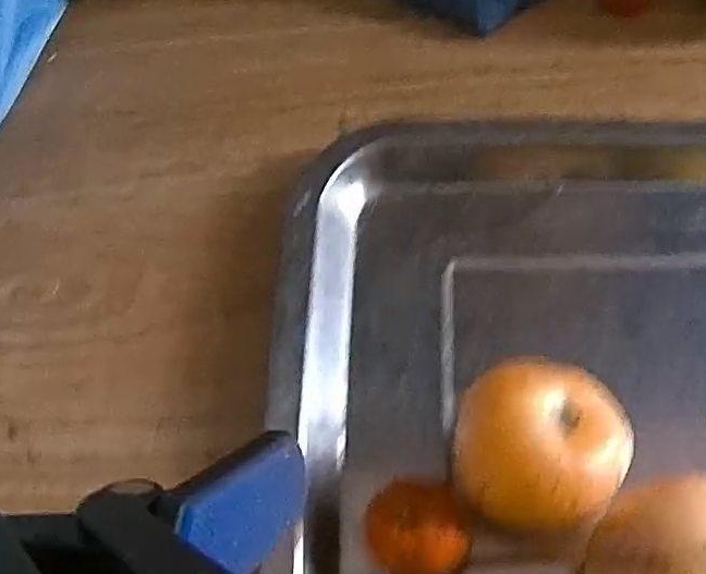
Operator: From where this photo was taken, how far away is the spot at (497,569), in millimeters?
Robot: approximately 222 mm
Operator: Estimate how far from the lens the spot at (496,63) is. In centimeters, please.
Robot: approximately 31.8 cm
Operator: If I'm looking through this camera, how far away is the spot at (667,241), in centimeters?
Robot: approximately 26.6 cm
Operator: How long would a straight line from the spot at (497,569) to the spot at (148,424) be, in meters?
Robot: approximately 0.121 m
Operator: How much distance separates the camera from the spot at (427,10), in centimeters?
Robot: approximately 33.4 cm
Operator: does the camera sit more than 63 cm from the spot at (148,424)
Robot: no
